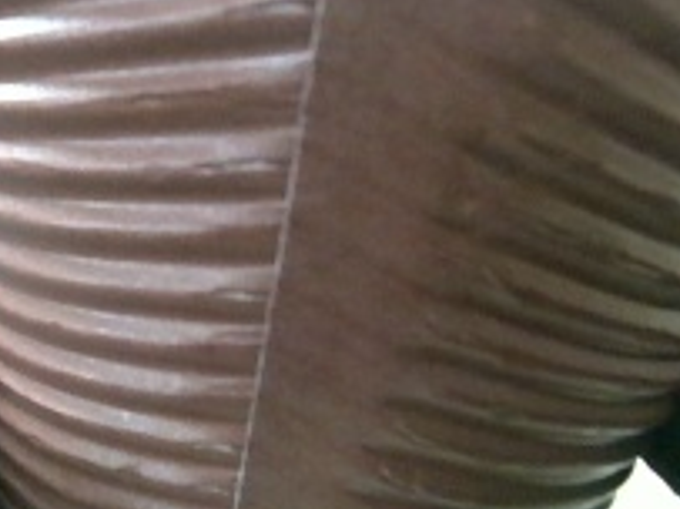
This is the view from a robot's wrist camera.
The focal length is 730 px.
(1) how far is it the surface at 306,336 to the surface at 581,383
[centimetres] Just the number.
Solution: 2.6
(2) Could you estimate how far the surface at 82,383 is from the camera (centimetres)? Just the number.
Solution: 6.2
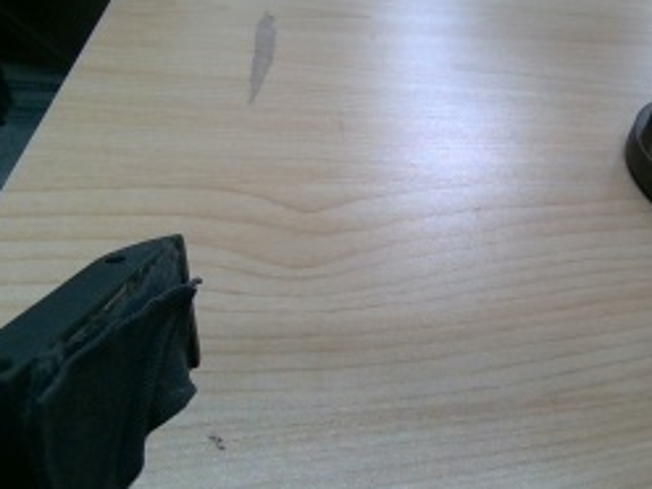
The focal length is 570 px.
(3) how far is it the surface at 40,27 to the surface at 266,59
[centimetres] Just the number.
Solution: 140.9
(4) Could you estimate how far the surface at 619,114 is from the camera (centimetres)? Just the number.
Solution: 24.2
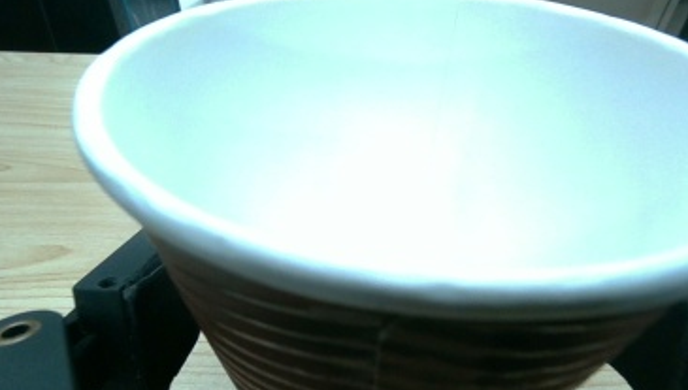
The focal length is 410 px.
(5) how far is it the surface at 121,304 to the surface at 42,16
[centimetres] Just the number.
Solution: 158.7
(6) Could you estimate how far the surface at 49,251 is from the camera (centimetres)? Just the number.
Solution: 17.9
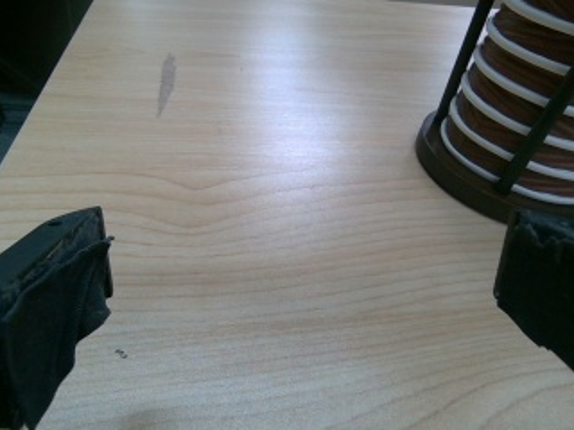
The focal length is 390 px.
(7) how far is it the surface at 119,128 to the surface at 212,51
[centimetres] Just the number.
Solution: 12.6
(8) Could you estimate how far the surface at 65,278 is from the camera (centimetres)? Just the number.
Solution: 6.8
